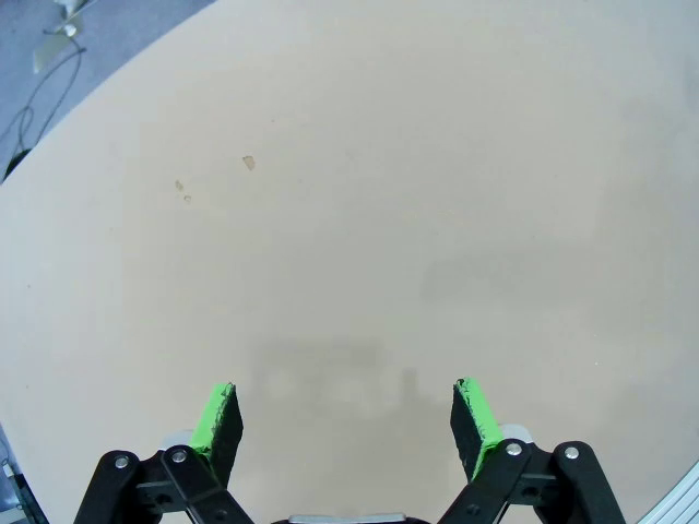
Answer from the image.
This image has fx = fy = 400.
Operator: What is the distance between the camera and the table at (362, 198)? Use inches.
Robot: 10.4
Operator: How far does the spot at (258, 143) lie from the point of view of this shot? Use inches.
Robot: 11.0
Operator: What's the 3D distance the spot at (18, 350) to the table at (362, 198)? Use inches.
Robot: 13.8
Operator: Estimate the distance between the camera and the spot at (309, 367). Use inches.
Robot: 9.9
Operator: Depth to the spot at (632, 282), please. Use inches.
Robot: 9.2
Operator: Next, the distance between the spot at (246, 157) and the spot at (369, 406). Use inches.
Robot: 7.7
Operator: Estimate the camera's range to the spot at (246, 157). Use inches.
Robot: 10.9
